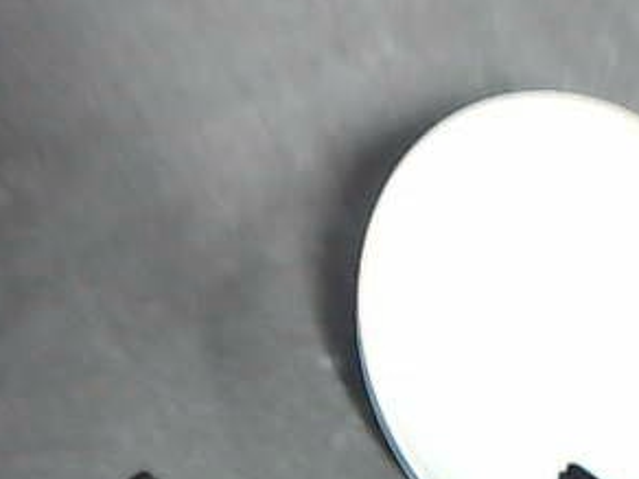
How far back from the lens is the spot at pixel (545,84)? Tell me briefly.
Roughly 0.474m.
Depth reading at the white plate at (578,324)? Tell me briefly.
Roughly 0.429m from the viewpoint.
What's the depth to the spot at pixel (362,127)? Tell me briefly.
The camera is 0.442m from the spot at pixel (362,127).
What's the z-distance of the spot at pixel (550,274) from the camera? Tell me briefly.
It's about 0.434m away.
Determine the distance from the white plate at (578,324) to the spot at pixel (545,84). Tell me briefly.
I get 0.121m.
Give the depth of the spot at pixel (445,427) relative to the camera. Tell me briefly.
The camera is 0.393m from the spot at pixel (445,427).
